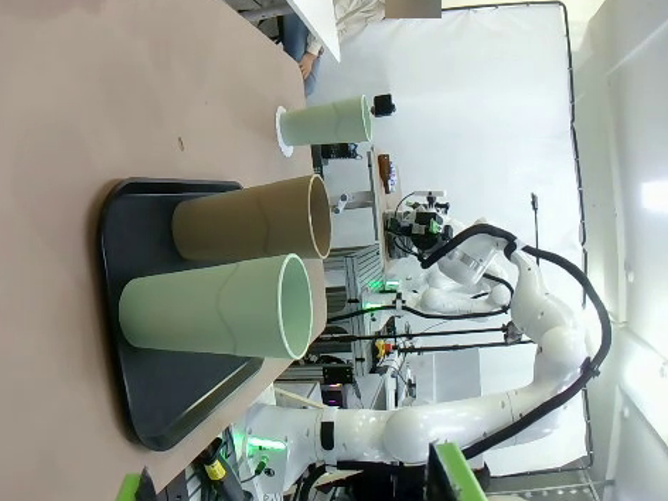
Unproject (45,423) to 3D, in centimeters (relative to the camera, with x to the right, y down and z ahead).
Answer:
(-21.0, 12.6, 32.0)

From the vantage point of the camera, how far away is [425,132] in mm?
3434

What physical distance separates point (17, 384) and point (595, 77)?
13.641 ft

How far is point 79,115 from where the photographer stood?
392 millimetres

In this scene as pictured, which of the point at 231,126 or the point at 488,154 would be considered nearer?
the point at 231,126

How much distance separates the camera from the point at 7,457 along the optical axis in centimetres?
27.6

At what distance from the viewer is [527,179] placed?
3442 millimetres

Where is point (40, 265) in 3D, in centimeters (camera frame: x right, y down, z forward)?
(-21.5, 0.9, 33.5)

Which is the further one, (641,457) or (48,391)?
(641,457)

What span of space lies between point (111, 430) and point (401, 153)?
324.9 centimetres

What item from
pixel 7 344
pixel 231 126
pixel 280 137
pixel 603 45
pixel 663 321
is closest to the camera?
pixel 7 344

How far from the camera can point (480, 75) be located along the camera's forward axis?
3337 mm

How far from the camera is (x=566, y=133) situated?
3.375 m

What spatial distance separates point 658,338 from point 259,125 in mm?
3349

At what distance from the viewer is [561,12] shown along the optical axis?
3.215 metres

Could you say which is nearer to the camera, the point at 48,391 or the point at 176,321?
the point at 48,391

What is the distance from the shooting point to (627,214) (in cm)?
347.2

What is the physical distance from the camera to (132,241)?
45.2cm

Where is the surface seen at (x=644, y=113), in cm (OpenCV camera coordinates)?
(220.7, -98.1, 309.8)

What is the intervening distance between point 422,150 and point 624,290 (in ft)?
6.385

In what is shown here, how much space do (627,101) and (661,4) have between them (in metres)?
0.855

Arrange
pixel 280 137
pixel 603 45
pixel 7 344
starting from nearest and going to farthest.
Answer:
1. pixel 7 344
2. pixel 280 137
3. pixel 603 45

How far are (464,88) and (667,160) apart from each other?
1478 mm
